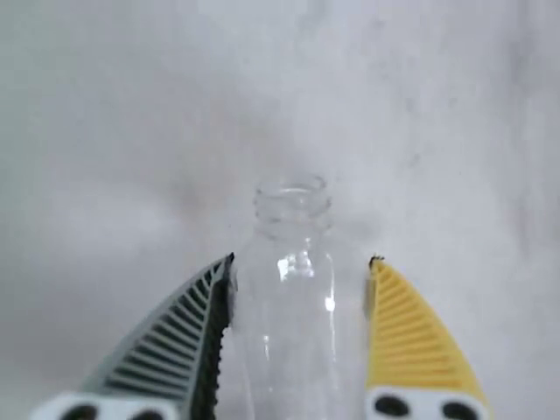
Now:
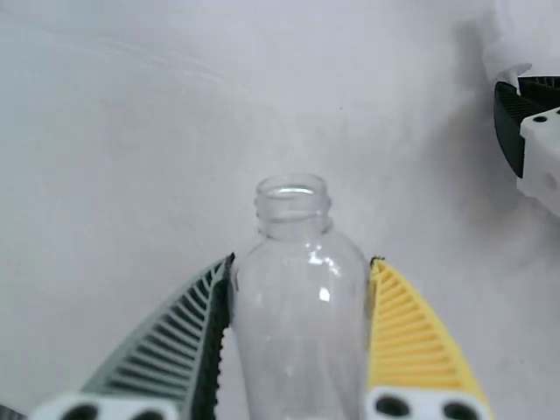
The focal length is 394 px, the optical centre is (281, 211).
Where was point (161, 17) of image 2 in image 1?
out of view
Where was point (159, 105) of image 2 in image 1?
out of view
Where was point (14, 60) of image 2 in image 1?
out of view
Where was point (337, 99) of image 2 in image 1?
out of view
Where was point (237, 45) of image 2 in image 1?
out of view
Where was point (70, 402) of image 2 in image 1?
on the gripper
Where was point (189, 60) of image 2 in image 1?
out of view
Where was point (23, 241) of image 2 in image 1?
out of view
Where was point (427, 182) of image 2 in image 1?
[355, 102]
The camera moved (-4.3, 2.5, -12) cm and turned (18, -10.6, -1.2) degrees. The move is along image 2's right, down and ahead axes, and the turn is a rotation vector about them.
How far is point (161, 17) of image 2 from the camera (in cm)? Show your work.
In image 1: out of view, so can't triangulate
Estimated depth ≈ 29.3 cm
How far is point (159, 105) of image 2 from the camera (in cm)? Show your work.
In image 1: out of view, so can't triangulate
Estimated depth ≈ 29.0 cm
